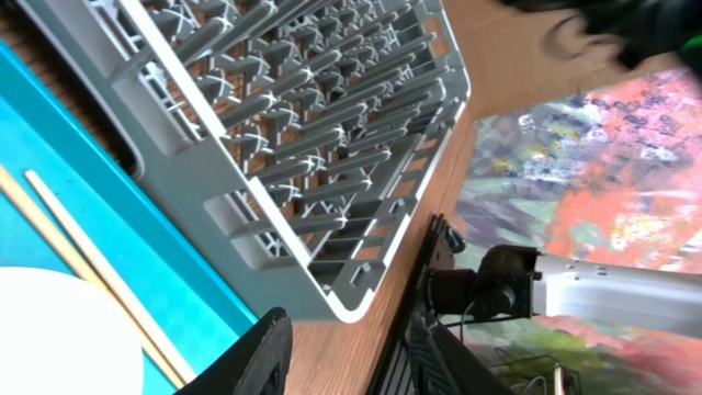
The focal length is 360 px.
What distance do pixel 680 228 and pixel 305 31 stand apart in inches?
39.94

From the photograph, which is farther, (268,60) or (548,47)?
(548,47)

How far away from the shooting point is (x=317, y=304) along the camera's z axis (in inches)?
9.80

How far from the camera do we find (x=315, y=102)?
38.1 centimetres

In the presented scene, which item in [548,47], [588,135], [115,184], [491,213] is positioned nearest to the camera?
[115,184]

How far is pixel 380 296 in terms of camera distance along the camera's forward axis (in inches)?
18.08

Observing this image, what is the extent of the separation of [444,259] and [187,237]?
16.22 inches

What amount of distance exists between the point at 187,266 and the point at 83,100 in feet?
0.428

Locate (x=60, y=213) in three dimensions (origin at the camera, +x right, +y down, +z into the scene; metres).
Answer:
(-0.173, 0.009, 0.209)

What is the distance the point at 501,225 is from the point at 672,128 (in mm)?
460

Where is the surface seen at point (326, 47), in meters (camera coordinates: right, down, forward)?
(-0.031, -0.182, 0.429)

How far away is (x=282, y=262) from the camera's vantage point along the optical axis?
0.242 metres

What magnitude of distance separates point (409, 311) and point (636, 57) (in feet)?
1.186

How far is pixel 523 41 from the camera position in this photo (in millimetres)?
784

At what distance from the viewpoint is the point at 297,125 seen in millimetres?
374

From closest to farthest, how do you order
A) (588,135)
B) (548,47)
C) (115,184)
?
(115,184) → (548,47) → (588,135)

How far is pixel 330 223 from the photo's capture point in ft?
0.928

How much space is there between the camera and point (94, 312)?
0.179 m

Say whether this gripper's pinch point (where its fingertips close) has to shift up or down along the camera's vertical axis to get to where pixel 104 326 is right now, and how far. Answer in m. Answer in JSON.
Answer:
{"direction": "down", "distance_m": 0.032}

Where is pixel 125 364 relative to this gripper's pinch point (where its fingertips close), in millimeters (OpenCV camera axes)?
(-119, 54, 91)

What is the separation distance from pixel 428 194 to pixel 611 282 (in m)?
0.298

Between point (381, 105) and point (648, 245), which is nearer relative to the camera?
point (381, 105)

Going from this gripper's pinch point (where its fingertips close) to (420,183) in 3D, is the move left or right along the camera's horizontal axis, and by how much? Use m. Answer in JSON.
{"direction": "right", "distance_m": 0.075}

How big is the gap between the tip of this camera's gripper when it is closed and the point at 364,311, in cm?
18.3

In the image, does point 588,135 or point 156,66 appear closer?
point 156,66

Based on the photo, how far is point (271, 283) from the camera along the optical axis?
0.839 ft

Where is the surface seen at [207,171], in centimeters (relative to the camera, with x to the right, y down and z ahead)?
(-8.6, -1.6, 21.3)
